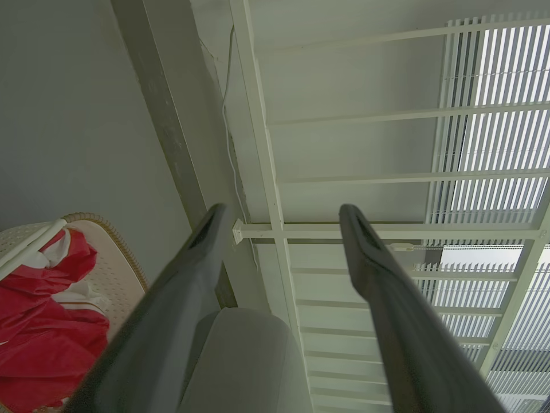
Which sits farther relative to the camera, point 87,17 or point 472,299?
point 472,299

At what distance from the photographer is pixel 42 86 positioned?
0.427 m

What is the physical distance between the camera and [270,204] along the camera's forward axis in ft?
3.040

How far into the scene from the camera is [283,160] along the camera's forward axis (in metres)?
1.048

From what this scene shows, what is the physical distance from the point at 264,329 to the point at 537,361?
1.372 metres

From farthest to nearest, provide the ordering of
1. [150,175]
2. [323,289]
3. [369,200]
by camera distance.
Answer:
1. [323,289]
2. [369,200]
3. [150,175]

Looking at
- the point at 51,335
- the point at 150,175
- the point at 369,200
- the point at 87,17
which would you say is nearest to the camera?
the point at 51,335

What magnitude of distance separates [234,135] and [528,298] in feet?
4.315

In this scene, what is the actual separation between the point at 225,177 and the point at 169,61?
1.333 feet

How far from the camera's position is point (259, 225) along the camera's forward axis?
1035 mm

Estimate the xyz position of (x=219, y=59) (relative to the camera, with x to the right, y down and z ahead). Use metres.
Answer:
(-0.179, -0.472, 0.864)

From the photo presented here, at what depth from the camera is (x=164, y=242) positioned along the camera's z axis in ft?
2.419

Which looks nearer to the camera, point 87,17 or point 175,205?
point 87,17

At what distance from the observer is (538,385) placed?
1.288 meters

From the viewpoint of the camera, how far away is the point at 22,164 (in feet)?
1.313

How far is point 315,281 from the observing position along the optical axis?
119.9 cm

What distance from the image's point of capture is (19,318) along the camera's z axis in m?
0.338

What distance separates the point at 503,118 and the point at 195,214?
3.002 feet

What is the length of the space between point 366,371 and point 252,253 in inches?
31.98

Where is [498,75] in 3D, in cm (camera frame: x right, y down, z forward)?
(58.7, -34.4, 69.4)

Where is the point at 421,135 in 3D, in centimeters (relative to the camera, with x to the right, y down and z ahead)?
(49.1, -23.7, 91.2)

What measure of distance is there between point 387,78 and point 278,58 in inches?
13.83

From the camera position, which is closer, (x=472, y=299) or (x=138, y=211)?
(x=138, y=211)
